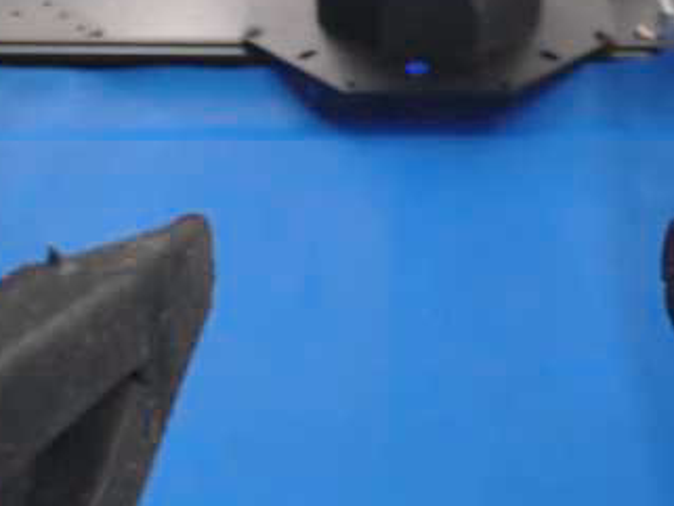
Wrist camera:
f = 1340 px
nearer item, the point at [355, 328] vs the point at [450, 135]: point at [355, 328]
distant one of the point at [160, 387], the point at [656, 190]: point at [656, 190]
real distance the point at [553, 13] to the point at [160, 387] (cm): 62.0
